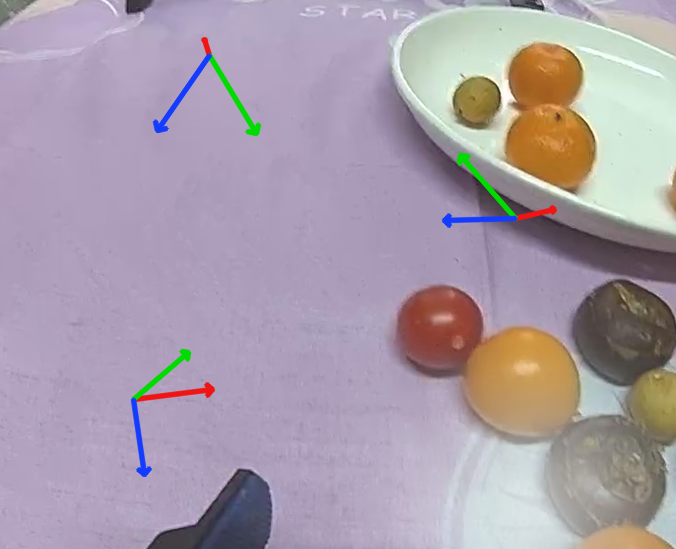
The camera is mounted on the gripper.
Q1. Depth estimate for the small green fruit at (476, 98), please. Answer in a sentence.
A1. The camera is 276 mm from the small green fruit at (476, 98).

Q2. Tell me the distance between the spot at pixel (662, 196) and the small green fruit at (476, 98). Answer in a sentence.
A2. My estimate is 113 mm.

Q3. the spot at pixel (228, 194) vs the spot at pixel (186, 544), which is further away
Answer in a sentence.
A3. That would be the spot at pixel (228, 194).

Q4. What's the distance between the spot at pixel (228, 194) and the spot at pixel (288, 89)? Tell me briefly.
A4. Just about 96 mm.

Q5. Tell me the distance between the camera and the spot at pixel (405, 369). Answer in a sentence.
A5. It's 191 mm away.

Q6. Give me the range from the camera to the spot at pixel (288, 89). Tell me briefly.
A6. About 312 mm from the camera.

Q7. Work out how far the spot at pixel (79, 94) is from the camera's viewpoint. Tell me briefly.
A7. Roughly 307 mm.

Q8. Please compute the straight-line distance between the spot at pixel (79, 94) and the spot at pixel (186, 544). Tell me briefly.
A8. Somewhere around 303 mm.

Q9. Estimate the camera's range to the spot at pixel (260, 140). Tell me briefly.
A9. Estimated at 278 mm.

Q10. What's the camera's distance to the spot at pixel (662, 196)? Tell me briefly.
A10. 258 mm or so.

